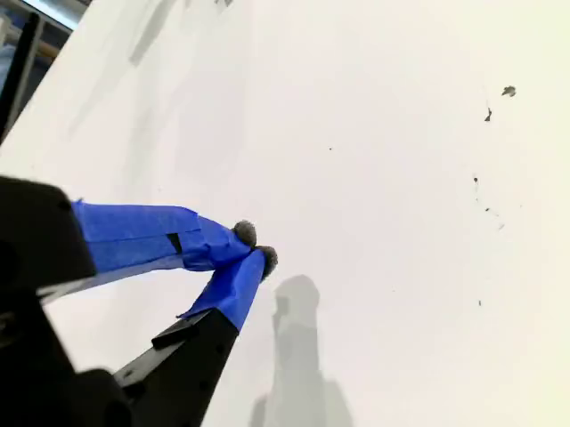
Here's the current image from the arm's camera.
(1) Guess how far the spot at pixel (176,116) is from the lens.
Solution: 27.1 cm
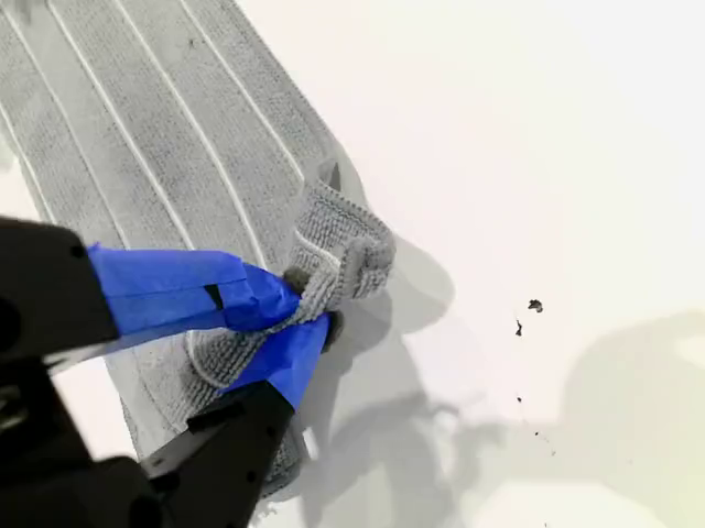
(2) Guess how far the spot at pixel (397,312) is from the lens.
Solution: 16.0 cm
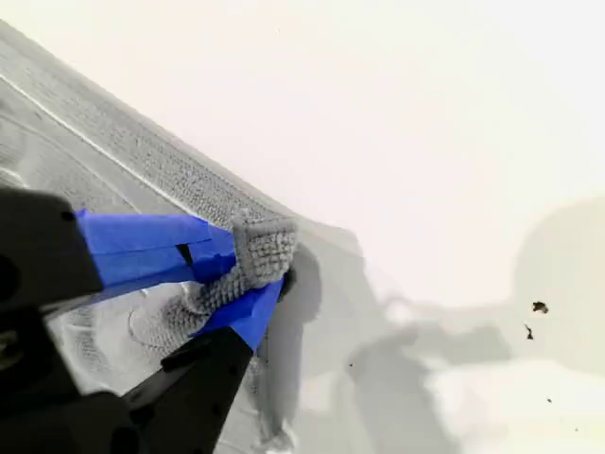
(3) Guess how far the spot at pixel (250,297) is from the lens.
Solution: 12.5 cm
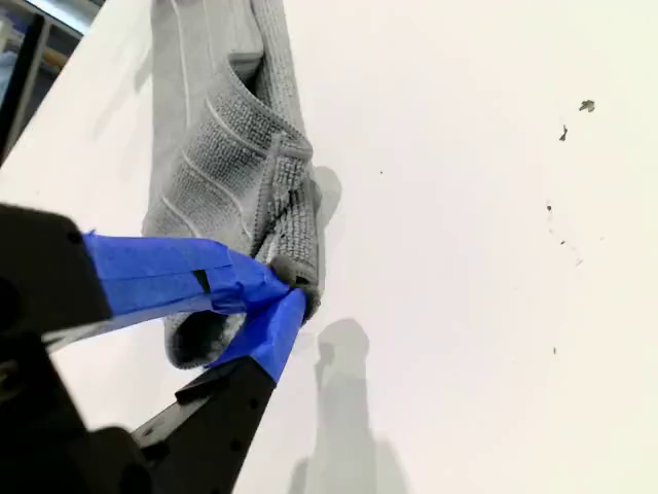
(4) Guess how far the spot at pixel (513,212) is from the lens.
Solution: 12.0 cm
